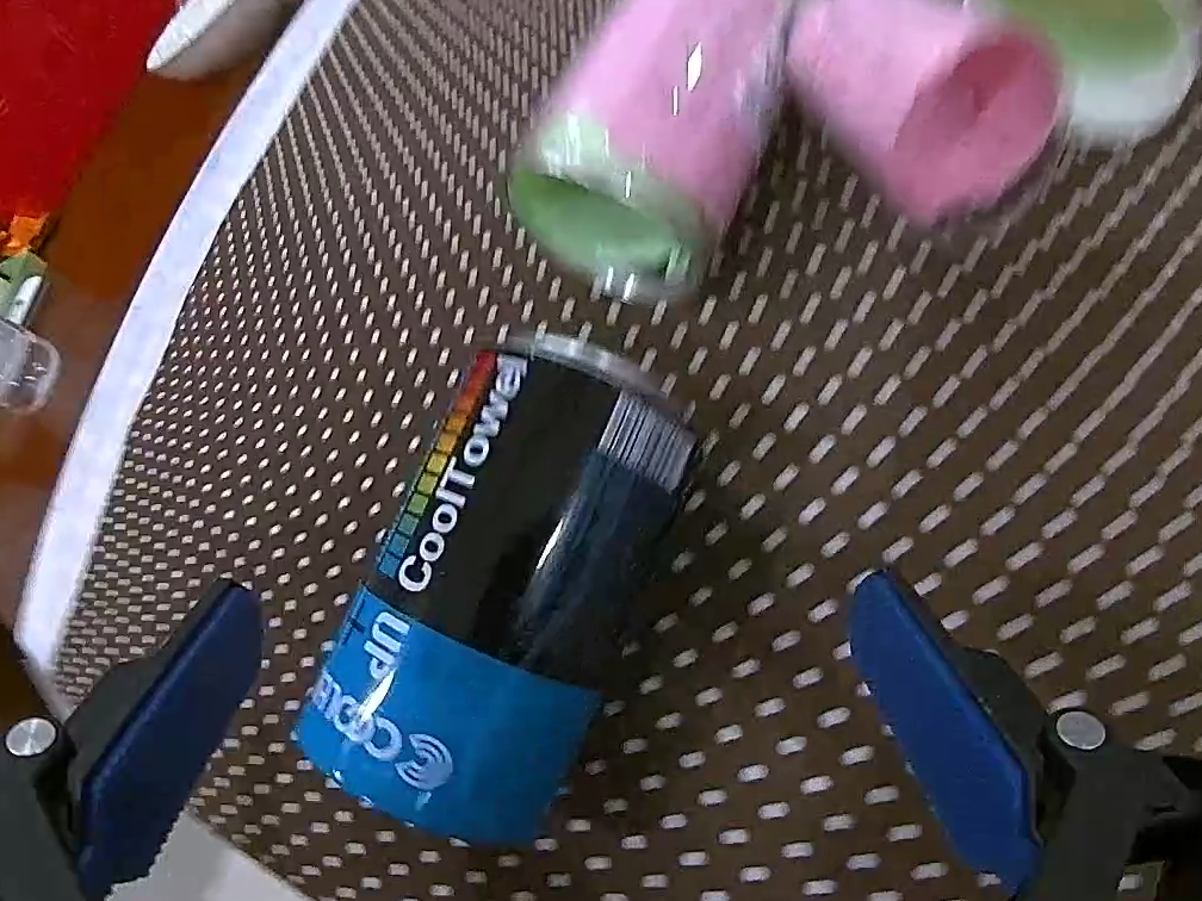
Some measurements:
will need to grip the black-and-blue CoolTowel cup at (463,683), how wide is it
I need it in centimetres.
Just about 5.7 centimetres.

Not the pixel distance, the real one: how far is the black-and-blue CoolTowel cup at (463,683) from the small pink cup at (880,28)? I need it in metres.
Around 0.188 metres.

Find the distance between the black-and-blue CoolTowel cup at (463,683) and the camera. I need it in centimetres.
Roughly 14.1 centimetres.

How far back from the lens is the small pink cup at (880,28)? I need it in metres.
The camera is 0.165 metres from the small pink cup at (880,28).

